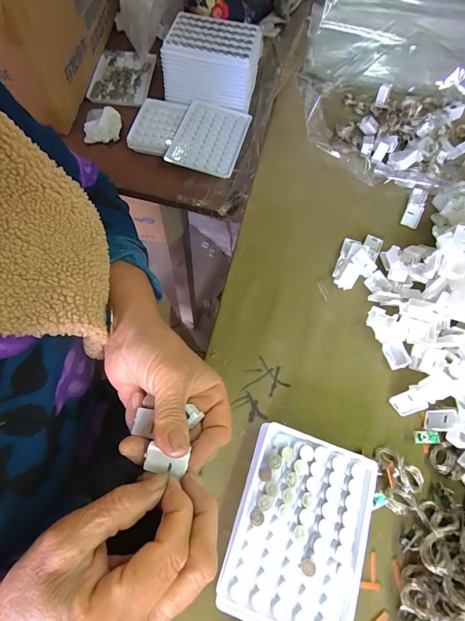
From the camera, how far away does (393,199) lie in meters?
0.397

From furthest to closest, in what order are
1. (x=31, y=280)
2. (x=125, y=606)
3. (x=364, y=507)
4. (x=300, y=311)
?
(x=300, y=311), (x=364, y=507), (x=31, y=280), (x=125, y=606)

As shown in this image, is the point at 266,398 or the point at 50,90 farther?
the point at 50,90

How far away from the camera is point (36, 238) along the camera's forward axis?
22.8 centimetres

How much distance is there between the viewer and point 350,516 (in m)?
0.245

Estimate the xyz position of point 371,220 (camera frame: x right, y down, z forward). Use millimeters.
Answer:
(167, -108, 385)

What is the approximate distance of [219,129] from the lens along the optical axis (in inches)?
18.52

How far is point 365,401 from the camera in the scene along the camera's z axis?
0.308 m

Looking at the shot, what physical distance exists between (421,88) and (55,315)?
567 millimetres

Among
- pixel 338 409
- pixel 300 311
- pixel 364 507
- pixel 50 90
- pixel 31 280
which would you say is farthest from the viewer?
pixel 50 90

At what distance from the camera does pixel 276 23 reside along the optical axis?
0.577 metres

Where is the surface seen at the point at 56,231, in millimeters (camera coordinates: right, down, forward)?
(-131, -58, 238)

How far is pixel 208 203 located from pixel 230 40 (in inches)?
9.31

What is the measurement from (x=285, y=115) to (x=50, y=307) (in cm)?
41.9

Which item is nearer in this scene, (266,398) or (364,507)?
(364,507)

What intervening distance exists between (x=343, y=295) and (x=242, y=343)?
127 mm

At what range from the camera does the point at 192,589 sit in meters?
0.159

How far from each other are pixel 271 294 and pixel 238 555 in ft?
0.747

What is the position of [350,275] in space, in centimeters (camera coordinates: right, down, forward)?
(12.7, -3.8, 34.5)

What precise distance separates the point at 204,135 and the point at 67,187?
307 mm

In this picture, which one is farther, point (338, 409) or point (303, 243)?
point (303, 243)

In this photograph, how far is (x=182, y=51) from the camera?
447mm

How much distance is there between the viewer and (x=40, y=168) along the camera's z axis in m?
0.207
